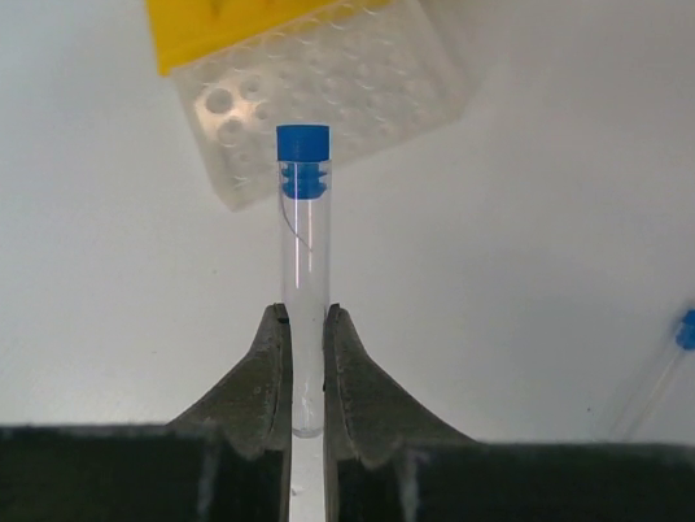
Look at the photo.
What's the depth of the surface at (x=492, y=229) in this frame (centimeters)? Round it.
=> 29 centimeters
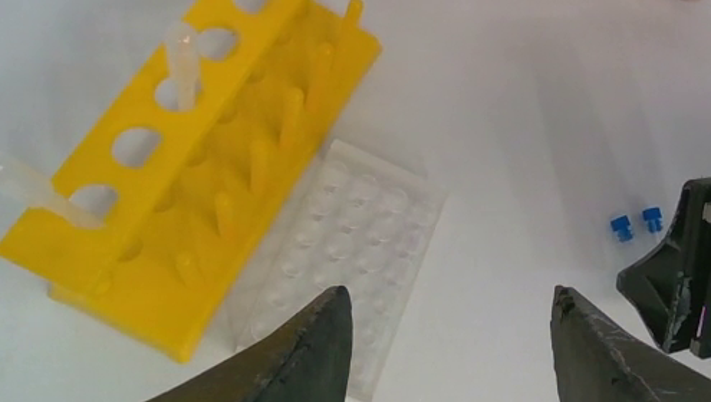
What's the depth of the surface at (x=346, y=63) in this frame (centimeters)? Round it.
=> 41 centimeters
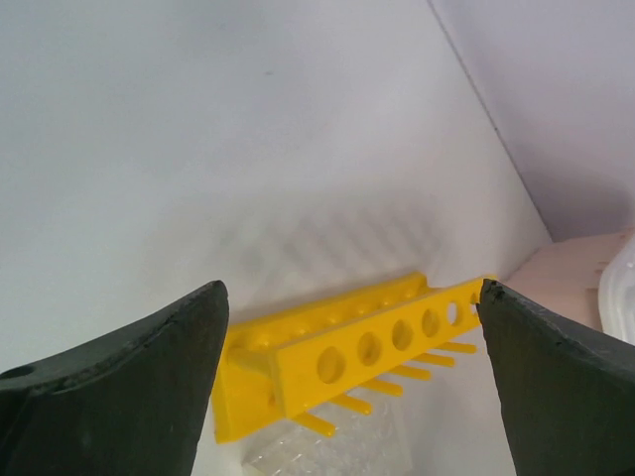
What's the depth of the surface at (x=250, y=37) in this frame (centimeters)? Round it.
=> 34 centimeters
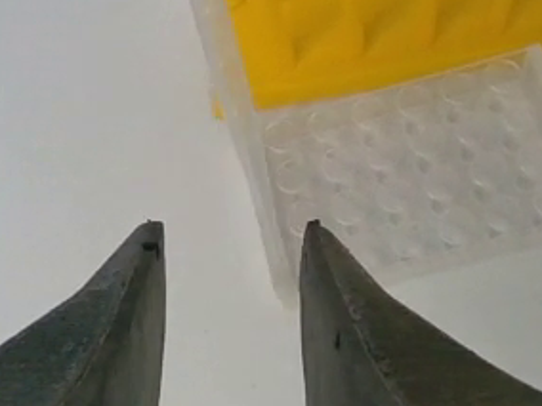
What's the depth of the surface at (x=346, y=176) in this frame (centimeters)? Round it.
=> 37 centimeters
